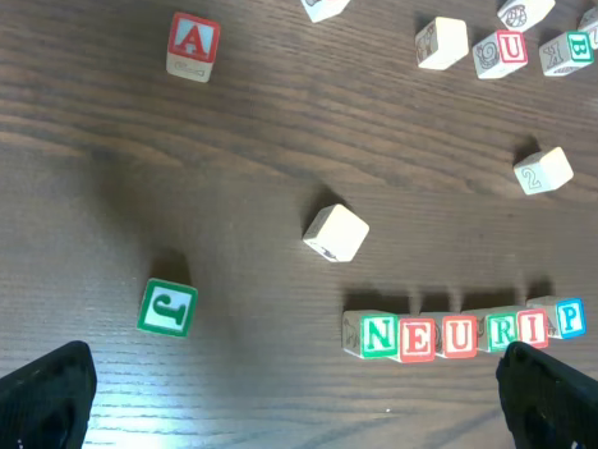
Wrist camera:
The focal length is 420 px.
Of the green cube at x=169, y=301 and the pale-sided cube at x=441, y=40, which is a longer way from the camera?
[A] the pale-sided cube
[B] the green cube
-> A
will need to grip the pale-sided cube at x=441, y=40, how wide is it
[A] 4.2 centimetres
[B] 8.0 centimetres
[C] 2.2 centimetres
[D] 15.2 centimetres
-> A
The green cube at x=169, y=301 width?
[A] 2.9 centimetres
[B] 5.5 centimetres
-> A
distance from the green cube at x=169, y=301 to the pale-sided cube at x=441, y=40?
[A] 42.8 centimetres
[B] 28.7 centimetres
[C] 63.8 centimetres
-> B
